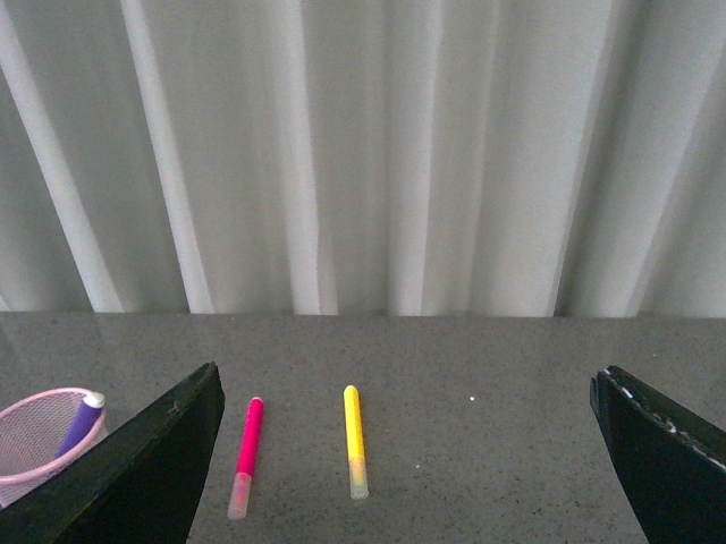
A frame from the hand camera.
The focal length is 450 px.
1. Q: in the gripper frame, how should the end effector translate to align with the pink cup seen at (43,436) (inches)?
11.3 inches left, 9.7 inches down.
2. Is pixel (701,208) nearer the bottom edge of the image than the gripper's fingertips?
No.
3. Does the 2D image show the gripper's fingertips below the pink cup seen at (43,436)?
No.
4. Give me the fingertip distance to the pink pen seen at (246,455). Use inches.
About 14.8 inches.
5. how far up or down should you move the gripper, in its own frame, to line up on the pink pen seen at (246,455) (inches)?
11.4 inches down.
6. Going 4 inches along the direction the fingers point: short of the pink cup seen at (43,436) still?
Yes.
